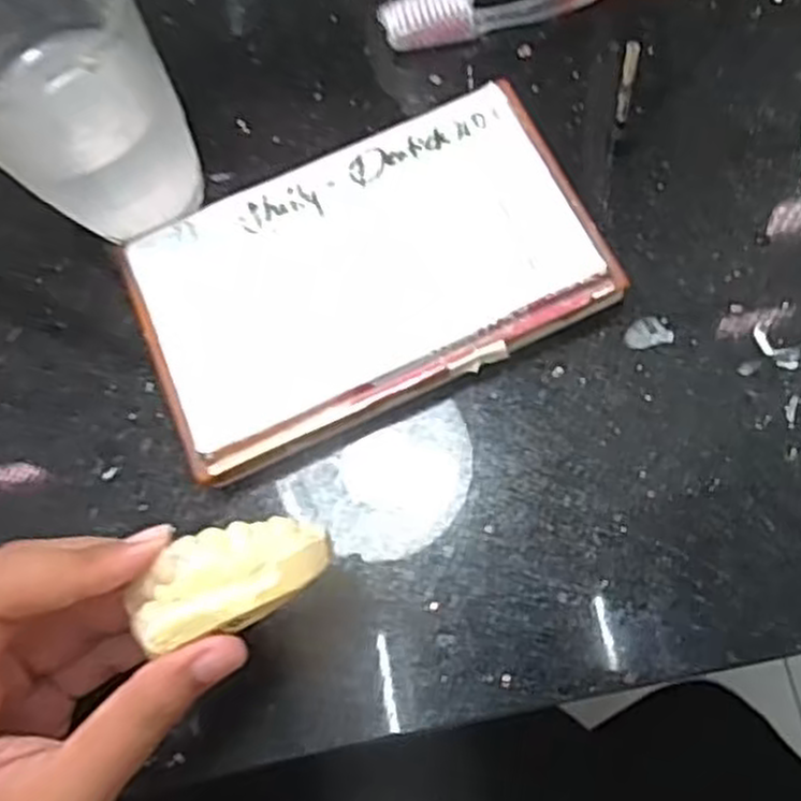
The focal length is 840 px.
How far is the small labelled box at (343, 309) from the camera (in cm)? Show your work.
Endpoints: (158, 376), (573, 188)
Actual size ≈ 15.7 cm
Size in pixels = √((573 − 158)² + (376 − 188)²) = 456 px
Distance from the camera = focal length × actual size / size in pixels = 840 × 15.7 / 456 = 28.9 cm
